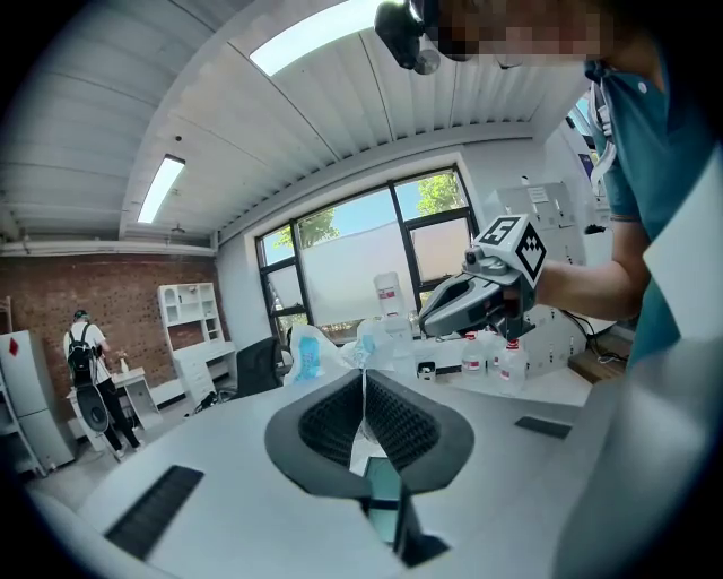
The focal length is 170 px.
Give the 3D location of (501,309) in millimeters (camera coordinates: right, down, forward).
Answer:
(171, 27, 169)

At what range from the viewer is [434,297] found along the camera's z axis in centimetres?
21.9

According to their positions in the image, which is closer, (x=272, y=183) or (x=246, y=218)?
(x=272, y=183)

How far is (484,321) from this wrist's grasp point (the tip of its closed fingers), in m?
0.158

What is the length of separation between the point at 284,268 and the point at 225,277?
1.497 metres

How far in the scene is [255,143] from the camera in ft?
4.422

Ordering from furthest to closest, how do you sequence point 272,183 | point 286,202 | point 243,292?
point 243,292 → point 286,202 → point 272,183

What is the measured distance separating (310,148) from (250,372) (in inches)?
97.53

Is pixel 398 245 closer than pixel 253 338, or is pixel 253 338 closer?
pixel 398 245

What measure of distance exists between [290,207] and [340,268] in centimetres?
127.8

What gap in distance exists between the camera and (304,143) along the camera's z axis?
158.9 centimetres

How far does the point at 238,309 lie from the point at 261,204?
6.979 ft

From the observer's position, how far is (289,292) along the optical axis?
3.068 metres

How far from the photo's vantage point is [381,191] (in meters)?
2.385

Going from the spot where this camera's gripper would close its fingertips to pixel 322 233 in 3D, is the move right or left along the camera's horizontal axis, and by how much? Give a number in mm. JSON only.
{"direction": "left", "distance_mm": 607}

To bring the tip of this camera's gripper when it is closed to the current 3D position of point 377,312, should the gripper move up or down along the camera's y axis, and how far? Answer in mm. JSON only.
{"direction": "down", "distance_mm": 346}

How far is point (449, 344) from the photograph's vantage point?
6.327ft

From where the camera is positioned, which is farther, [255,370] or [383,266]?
[383,266]

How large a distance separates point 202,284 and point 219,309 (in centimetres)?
73.4

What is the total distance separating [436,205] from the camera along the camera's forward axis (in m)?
2.174

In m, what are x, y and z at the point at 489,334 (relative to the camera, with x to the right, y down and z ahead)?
(1.560, 0.567, 1.694)

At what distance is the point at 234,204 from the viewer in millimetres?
2310

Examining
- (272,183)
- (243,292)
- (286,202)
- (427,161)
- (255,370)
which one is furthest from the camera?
(243,292)

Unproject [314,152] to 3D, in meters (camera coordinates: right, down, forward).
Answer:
(-0.550, -1.694, 1.783)

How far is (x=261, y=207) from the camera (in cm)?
255.8

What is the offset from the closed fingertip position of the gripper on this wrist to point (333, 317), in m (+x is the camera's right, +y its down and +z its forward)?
(-0.419, 0.461, 2.694)

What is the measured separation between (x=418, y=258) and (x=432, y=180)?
1190 millimetres
